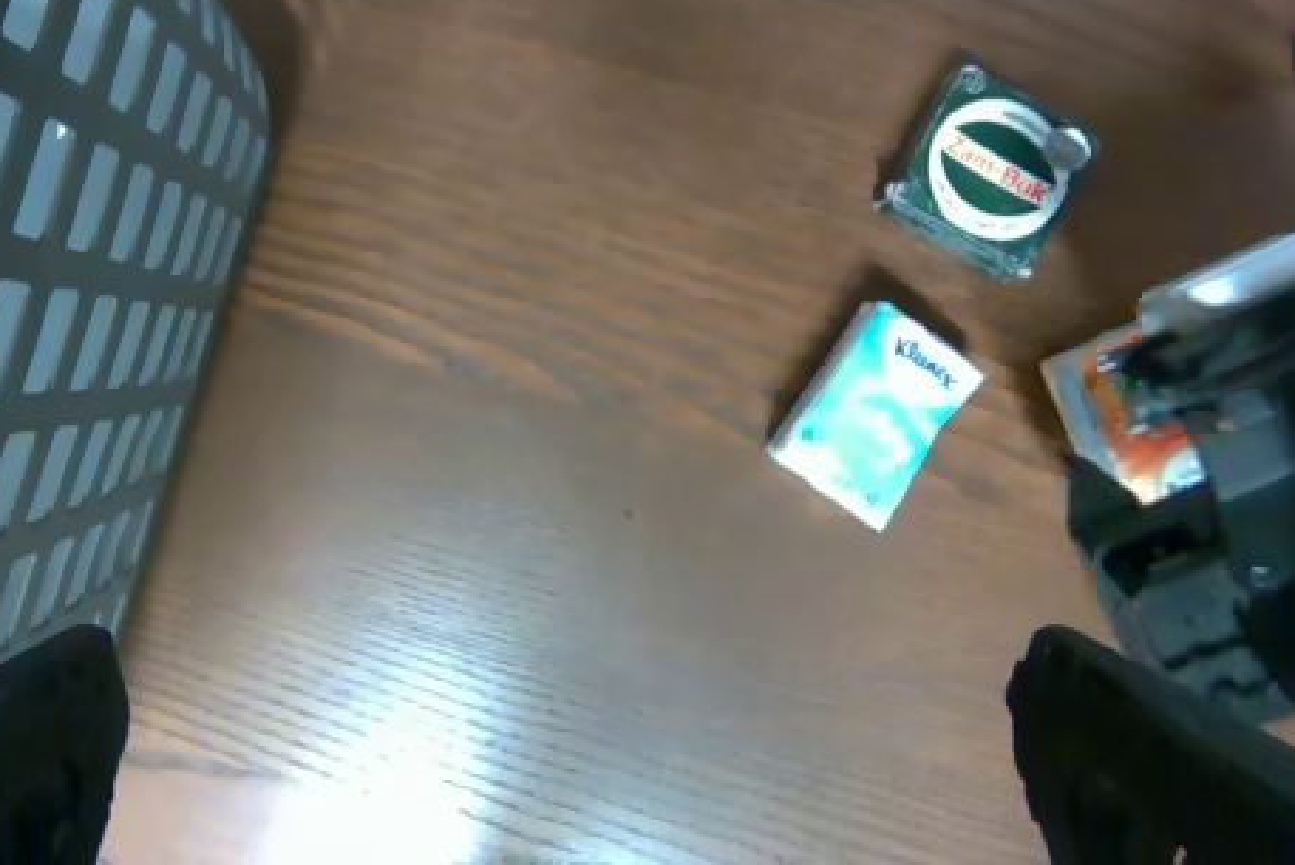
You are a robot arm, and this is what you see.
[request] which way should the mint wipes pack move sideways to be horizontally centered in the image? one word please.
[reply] Left.
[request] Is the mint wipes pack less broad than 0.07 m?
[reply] Yes.
